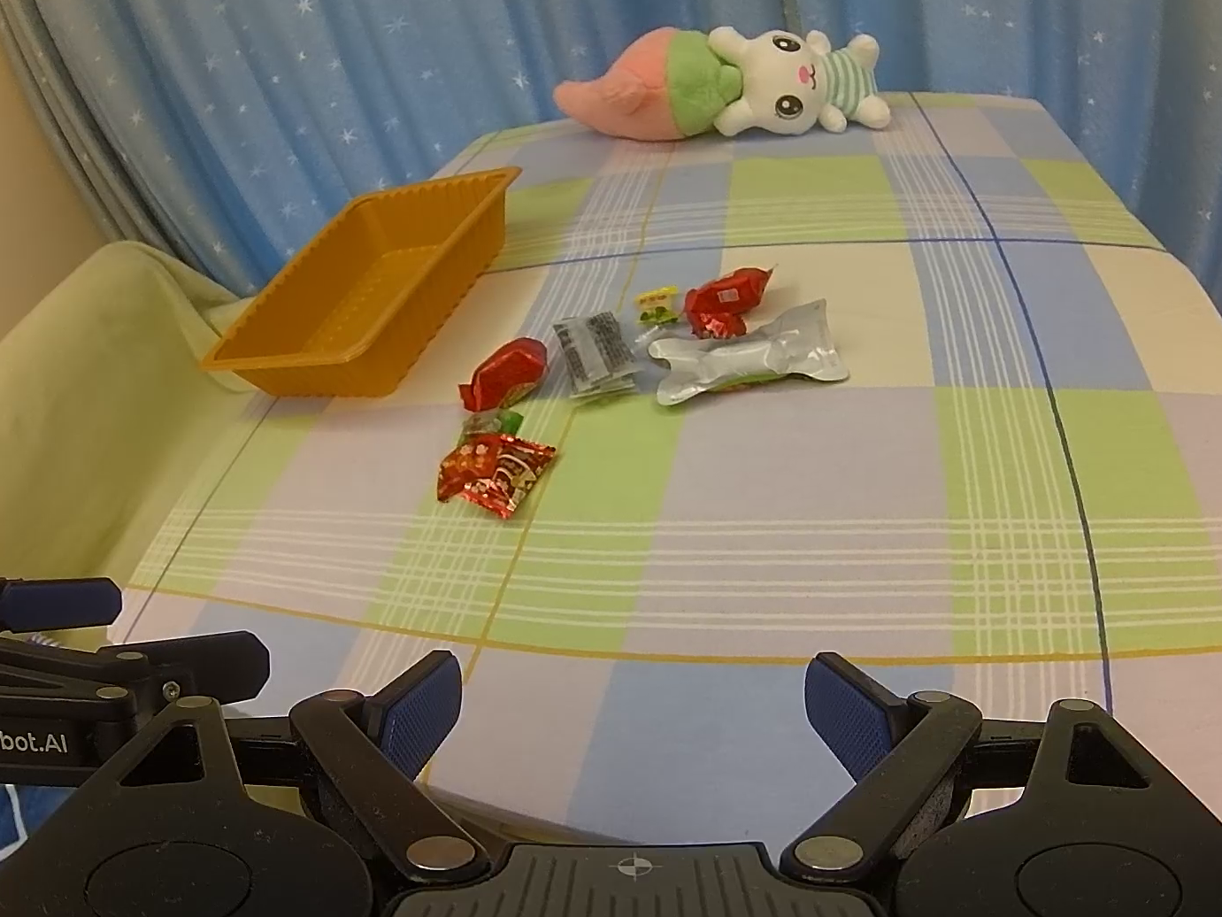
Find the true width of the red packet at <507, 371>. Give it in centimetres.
3.6 cm.

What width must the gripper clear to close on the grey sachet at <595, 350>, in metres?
0.041 m.

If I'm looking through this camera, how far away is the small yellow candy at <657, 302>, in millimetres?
448 mm.

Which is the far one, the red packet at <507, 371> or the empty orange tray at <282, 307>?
The empty orange tray.

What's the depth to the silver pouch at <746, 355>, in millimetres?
375 mm.

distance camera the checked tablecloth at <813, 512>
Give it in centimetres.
32.0 cm.

